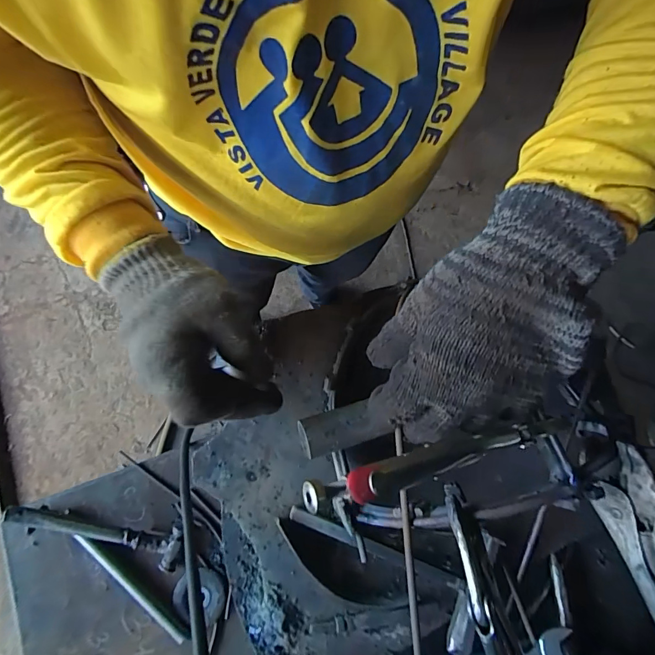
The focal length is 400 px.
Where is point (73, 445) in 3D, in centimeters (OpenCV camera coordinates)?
(-68.9, 32.0, 105.4)

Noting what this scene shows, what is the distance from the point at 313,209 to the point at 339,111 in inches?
2.98

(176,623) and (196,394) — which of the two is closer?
(196,394)

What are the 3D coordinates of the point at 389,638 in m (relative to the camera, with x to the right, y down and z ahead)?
(0.050, 0.257, 0.335)

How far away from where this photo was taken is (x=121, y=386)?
1.112 meters

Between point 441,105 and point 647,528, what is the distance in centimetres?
30.9

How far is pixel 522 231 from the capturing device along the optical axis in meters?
0.223

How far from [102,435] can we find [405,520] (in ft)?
3.481

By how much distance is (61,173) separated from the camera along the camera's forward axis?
258 mm

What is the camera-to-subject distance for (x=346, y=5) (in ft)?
0.638

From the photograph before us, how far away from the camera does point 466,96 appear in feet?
0.849

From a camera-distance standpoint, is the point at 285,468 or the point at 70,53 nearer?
the point at 70,53

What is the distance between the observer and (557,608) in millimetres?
373

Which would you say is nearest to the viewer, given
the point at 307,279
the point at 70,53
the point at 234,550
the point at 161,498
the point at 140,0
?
the point at 140,0

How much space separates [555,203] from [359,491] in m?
0.180

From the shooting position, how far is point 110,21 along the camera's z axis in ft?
0.564

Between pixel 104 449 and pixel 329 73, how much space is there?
1.152 m

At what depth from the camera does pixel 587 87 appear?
23.5 centimetres

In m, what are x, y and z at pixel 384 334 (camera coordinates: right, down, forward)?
(0.040, 0.005, 0.289)

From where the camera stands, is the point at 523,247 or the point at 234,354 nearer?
the point at 523,247

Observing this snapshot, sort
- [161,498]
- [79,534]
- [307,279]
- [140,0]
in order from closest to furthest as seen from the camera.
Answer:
1. [140,0]
2. [79,534]
3. [161,498]
4. [307,279]

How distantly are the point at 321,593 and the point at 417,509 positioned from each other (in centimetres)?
12.9

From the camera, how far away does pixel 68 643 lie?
532 millimetres
